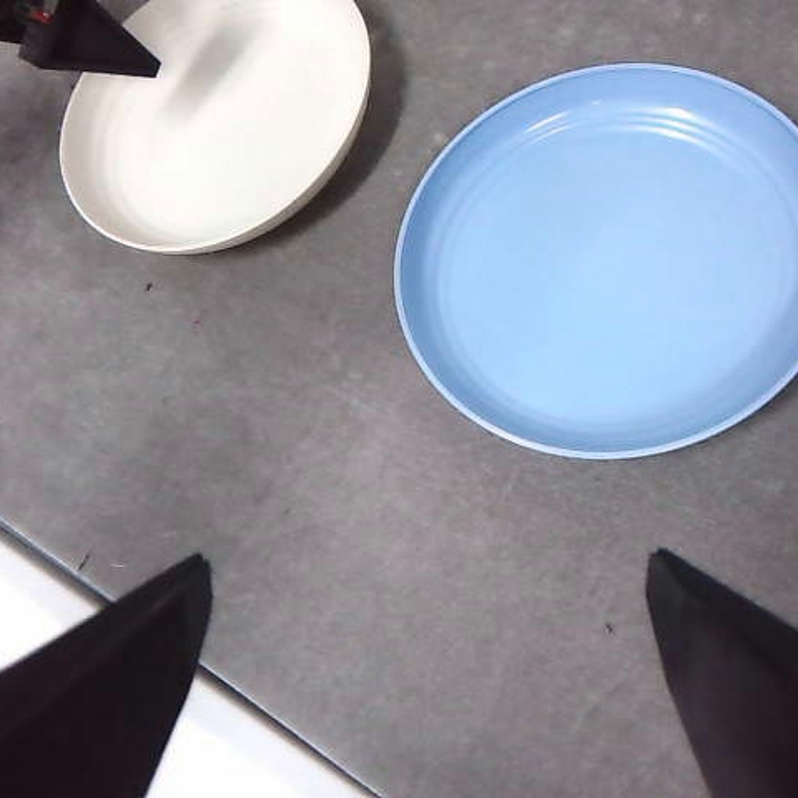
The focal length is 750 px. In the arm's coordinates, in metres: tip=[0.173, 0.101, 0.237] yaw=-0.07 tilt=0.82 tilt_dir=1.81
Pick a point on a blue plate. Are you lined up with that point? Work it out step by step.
Blue plate: pixel (622, 258)
Where the gripper would land if it went straight down: (586, 659)
Offset right in the image ≈ 0.032 m
Offset up in the image ≈ 0.183 m
Image right, in the arm's axes = (cos(yaw), sin(yaw)) = (cos(-0.07), sin(-0.07)) = (0.998, -0.070)
Image up, in the arm's axes = (-sin(yaw), cos(yaw)) = (0.070, 0.998)
Move = offset right × image right + offset up × image up = 0.032 × (0.998, -0.070) + 0.183 × (0.070, 0.998) = (0.045, 0.180) m
Target = tip + move = (0.173, 0.101) + (0.045, 0.180) = (0.218, 0.281) m
Length of the move = √(0.045² + 0.180²) = 0.186 m
Lined up (within 0.02 m)? 0.186 ≥ 0.02, so no
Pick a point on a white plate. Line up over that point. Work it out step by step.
White plate: pixel (215, 125)
Where the gripper would land if it went straight down: (586, 659)
Offset right in the image ≈ -0.197 m
Offset up in the image ≈ 0.306 m
Image right, in the arm's axes = (cos(yaw), sin(yaw)) = (cos(-0.07), sin(-0.07)) = (0.998, -0.070)
Image up, in the arm's axes = (-sin(yaw), cos(yaw)) = (0.070, 0.998)
Move = offset right × image right + offset up × image up = -0.197 × (0.998, -0.070) + 0.306 × (0.070, 0.998) = (-0.175, 0.319) m
Target = tip + move = (0.173, 0.101) + (-0.175, 0.319) = (-0.002, 0.420) m
Length of the move = √((-0.175)² + 0.319²) = 0.364 m
Lined up before moving (within 0.02 m)? 0.364 ≥ 0.02, so no
